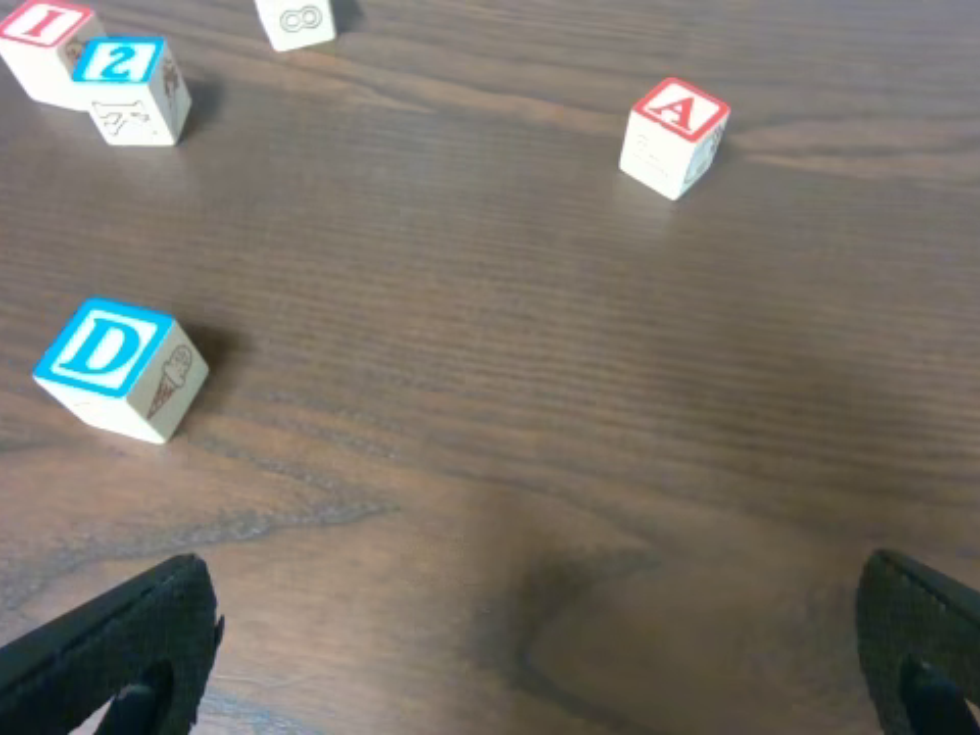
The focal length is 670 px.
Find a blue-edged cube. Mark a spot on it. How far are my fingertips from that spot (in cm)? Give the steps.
Where the fingertips would meet: at (523, 607), depth ≈ 9.5 cm
Blue-edged cube: at (129, 74), depth ≈ 25.5 cm
Forward = object depth - fingertip depth = 25.5 - 9.5 = 16.0 cm
Right of the fingertips ≈ -15.3 cm
Down from the fingertips ≈ -14.8 cm
Straight-line distance = √(forward² + right² + down²) = √(16.0² + (-15.3)² + (-14.8)²) = 26.6 cm
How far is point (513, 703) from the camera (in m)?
0.178
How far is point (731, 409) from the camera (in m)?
0.227
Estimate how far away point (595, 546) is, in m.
0.200
